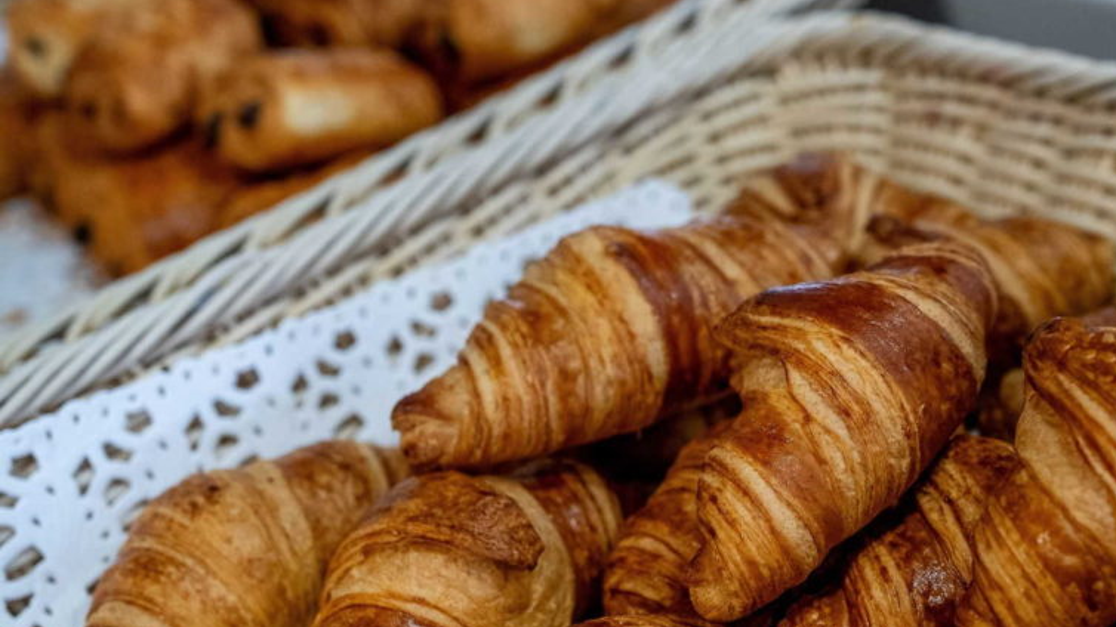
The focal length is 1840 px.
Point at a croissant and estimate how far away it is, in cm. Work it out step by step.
Pixel: (603, 337)
Edge pixels: (401, 447), (805, 231)
Apparent size = √((805 - 401)² + (447 - 231)²) = 458 px
Physical size ≈ 13.3 cm
Depth = focal length × physical size / apparent size = 1840 × 13.3 / 458 = 53.4 cm
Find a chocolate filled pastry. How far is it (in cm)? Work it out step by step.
Pixel: (316, 107)
Edge pixels: (200, 121), (437, 92)
Apparent size = √((437 - 200)² + (121 - 92)²) = 239 px
Physical size ≈ 9.4 cm
Depth = focal length × physical size / apparent size = 1840 × 9.4 / 239 = 72.4 cm
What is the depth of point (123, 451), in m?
0.558
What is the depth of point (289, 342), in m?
0.589
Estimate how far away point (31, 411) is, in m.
0.558
